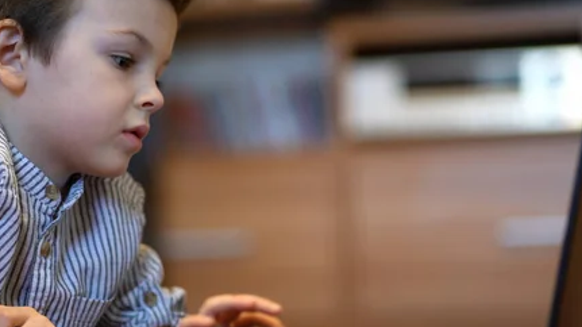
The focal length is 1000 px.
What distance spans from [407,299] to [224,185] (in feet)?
1.61

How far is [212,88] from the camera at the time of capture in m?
2.64

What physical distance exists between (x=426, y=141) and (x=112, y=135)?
1518mm

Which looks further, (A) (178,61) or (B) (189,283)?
(A) (178,61)

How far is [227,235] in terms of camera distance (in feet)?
7.65

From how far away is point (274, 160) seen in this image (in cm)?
233

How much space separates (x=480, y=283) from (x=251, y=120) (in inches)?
28.2

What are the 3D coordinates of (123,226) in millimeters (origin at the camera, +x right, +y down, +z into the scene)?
(-149, 56, 894)

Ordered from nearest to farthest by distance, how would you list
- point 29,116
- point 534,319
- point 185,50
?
1. point 29,116
2. point 534,319
3. point 185,50

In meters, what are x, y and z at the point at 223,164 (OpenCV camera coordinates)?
(-0.16, 0.00, 2.35)

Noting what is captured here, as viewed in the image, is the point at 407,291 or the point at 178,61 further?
the point at 178,61

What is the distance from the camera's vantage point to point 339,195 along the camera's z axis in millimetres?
2289

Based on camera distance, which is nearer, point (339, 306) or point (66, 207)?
point (66, 207)

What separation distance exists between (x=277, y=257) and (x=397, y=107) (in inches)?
17.6

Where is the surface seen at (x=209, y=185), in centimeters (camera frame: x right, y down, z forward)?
(-19, 5, 234)

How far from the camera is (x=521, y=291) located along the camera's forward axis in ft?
7.25

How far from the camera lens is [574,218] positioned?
59cm

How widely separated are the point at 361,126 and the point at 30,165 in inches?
62.3

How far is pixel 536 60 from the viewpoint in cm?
230

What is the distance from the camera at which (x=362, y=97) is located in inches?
93.0

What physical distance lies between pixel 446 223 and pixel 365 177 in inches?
8.2

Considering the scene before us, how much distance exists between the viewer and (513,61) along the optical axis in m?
2.32

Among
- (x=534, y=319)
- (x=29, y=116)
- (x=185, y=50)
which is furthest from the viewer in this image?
(x=185, y=50)
